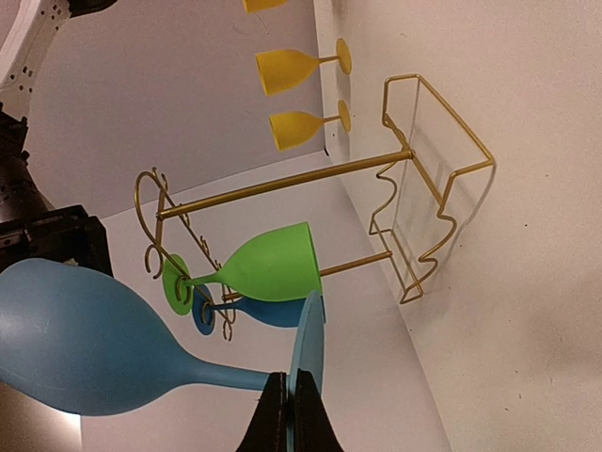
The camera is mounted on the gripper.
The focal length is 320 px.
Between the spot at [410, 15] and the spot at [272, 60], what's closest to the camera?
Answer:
the spot at [410, 15]
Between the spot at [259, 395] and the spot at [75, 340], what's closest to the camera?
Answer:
the spot at [75, 340]
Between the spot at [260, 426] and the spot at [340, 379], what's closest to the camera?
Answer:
the spot at [260, 426]
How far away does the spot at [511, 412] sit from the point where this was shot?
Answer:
11.3 inches
